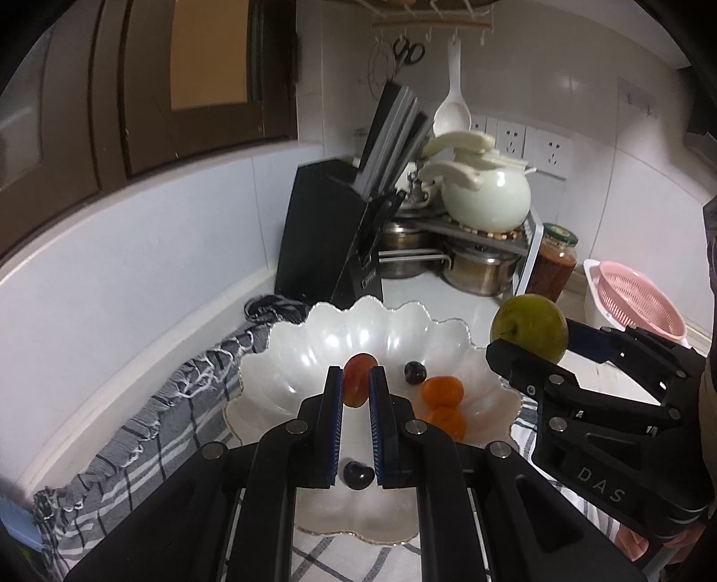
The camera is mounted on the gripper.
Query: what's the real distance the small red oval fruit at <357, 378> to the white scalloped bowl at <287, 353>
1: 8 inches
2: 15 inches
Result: 1
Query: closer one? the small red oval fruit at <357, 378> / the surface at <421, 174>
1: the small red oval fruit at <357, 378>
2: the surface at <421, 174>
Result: 1
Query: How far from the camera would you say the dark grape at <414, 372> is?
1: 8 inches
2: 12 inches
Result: 2
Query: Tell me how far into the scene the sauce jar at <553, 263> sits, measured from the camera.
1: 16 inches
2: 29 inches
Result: 1
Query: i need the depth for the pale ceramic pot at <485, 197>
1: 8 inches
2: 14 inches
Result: 2
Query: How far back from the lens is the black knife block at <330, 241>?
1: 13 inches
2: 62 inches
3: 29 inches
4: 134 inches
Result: 1
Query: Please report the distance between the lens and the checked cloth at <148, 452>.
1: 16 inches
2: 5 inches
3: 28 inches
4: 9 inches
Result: 4
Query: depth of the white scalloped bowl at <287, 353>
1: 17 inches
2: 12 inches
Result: 2
